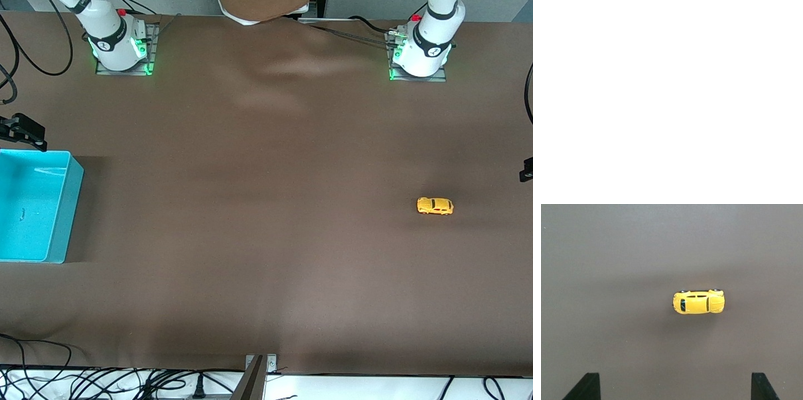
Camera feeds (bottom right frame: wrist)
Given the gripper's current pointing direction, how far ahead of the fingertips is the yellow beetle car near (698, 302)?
Something like 13.7 inches.
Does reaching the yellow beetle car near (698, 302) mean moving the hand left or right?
For the yellow beetle car near (698, 302), it's right.
